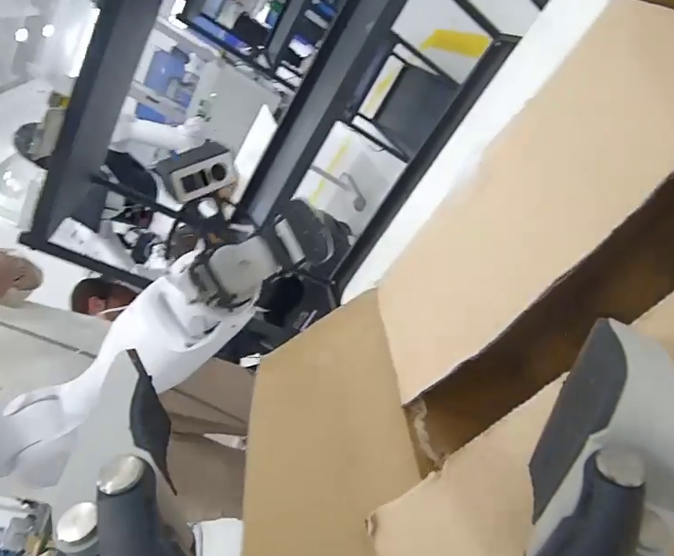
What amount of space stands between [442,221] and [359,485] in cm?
17.1

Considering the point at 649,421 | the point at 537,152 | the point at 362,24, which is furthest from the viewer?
the point at 362,24

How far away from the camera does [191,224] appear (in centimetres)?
47.9

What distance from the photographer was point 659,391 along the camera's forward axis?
0.239ft

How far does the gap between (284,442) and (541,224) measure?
7.67 inches

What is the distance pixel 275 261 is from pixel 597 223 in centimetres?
29.2

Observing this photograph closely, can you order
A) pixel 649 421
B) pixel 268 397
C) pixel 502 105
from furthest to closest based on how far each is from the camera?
pixel 502 105
pixel 268 397
pixel 649 421

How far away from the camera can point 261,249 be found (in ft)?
1.356

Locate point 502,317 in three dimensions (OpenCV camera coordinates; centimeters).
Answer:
(8.0, 2.2, 20.9)

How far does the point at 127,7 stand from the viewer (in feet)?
2.014

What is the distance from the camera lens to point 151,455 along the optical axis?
0.091 m

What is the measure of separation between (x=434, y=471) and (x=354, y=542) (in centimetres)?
5.4

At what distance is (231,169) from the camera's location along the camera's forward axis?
448mm

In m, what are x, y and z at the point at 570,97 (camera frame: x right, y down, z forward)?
(0.123, -0.094, 0.226)

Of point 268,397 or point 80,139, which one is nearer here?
point 268,397

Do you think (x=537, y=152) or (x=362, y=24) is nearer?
(x=537, y=152)

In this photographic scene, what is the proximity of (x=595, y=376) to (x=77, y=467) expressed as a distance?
105mm

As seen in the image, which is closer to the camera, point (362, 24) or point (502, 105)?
point (502, 105)

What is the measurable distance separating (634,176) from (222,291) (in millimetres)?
335

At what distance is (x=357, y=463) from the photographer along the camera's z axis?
0.805 feet

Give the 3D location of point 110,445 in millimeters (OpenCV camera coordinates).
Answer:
(-46, 35, 91)

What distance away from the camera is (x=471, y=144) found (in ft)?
1.941

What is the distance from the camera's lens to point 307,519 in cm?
22.9
